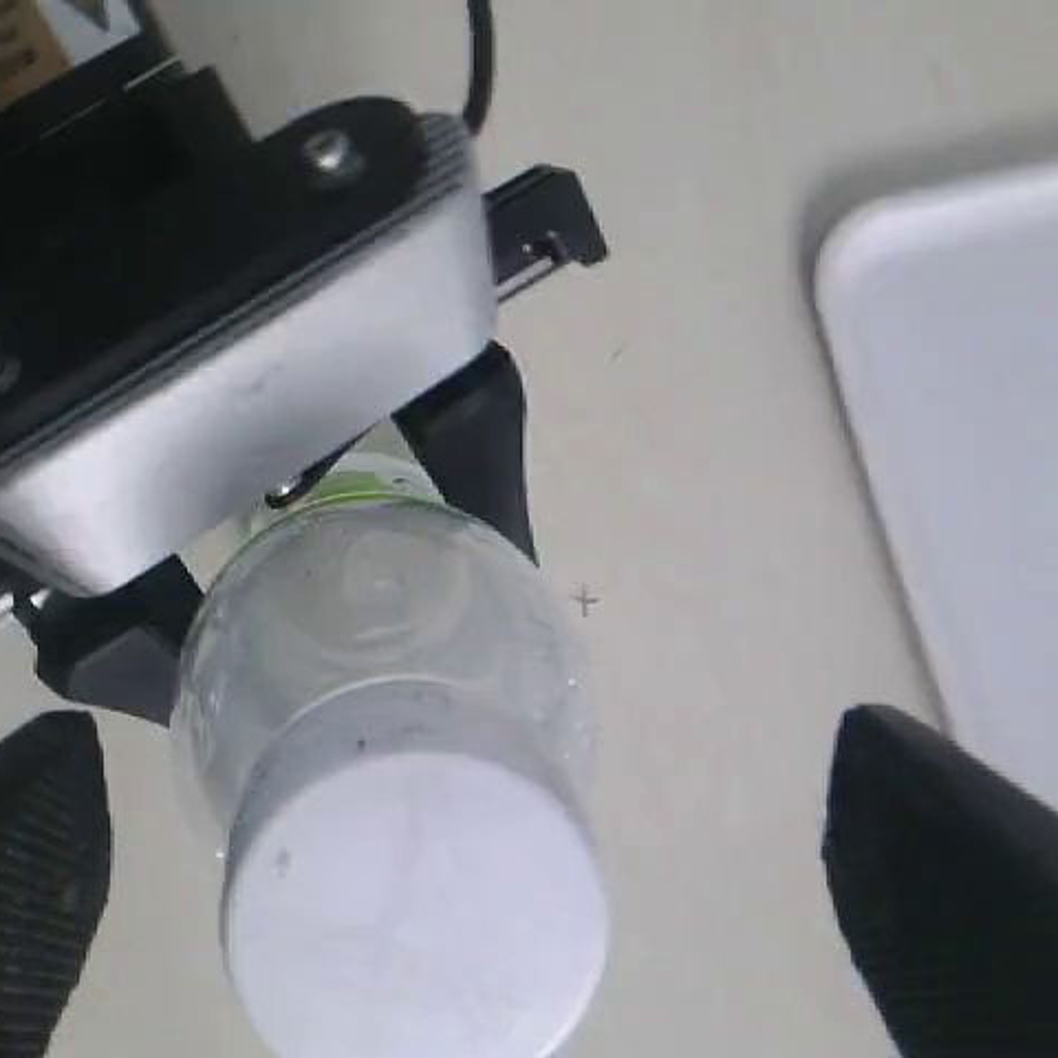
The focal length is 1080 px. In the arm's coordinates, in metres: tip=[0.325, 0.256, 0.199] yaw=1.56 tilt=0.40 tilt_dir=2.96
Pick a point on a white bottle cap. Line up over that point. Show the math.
White bottle cap: at (415, 909)
Going straight down, the gripper lands at: (474, 791)
Error right in the image: about -0.007 m
Error up in the image: about -0.010 m
Image right, in the arm's axes = (cos(yaw), sin(yaw)) = (cos(1.56), sin(1.56)) = (0.011, 1.000)
Image up, in the arm's axes = (-sin(yaw), cos(yaw)) = (-1.000, 0.011)
Move = error right * image right + error up * image up = -0.007 * (0.011, 1.000) + (-0.010) * (-1.000, 0.011) = (0.010, -0.007) m
Target = tip + move = (0.325, 0.256) + (0.010, -0.007) = (0.335, 0.249) m
Length of the move = sqrt(0.010^2 + (-0.007)^2) = 0.012 m
Already lined up (within 0.02 m)? 0.012 < 0.02, so yes
